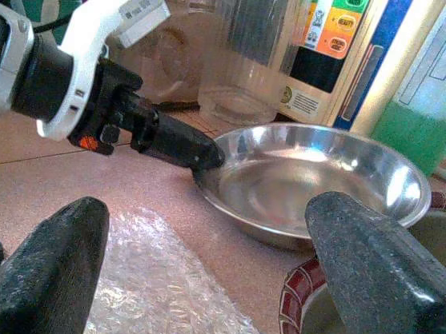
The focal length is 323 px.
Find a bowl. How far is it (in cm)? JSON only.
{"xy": [310, 175], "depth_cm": 28.7}
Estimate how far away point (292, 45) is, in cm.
32.0
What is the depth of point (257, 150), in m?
0.316
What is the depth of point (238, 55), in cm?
33.8
